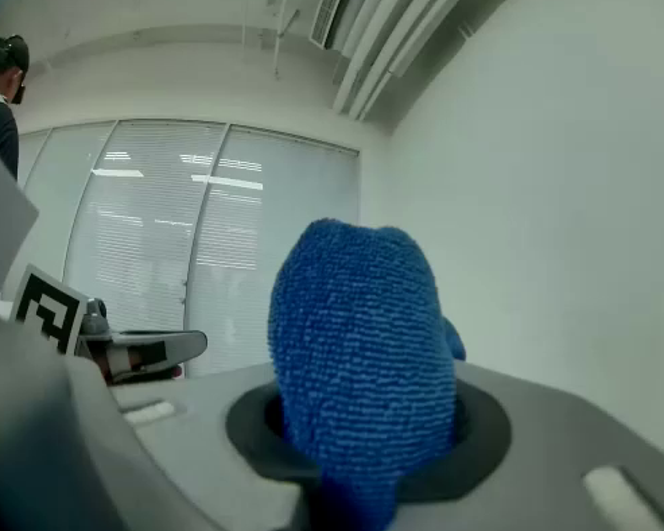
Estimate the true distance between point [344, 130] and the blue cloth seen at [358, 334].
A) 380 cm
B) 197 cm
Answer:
B
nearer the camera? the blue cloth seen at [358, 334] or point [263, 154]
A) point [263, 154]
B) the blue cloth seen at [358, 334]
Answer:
B
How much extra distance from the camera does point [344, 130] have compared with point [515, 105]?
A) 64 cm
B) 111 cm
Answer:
B
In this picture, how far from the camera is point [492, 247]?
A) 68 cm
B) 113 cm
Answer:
A
